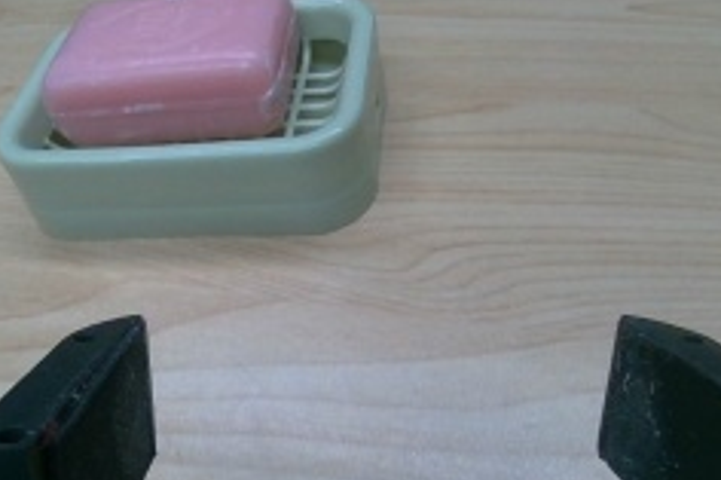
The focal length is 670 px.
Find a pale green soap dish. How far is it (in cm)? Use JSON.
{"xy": [285, 184], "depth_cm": 19.7}
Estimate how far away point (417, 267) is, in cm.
19.8
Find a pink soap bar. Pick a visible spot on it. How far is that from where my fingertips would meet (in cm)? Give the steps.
Where the fingertips would meet: pixel (375, 371), depth ~ 11.2 cm
Pink soap bar: pixel (172, 65), depth ~ 20.2 cm
Ahead = object depth - fingertip depth = 20.2 - 11.2 = 9.0 cm
Right of the fingertips ~ -5.5 cm
Down from the fingertips ~ -8.8 cm
Straight-line distance = sqrt(ahead**2 + right**2 + down**2) = sqrt(9.0**2 + (-5.5)**2 + (-8.8)**2) = 13.7 cm
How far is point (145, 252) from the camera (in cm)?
21.9
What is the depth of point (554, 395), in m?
0.168
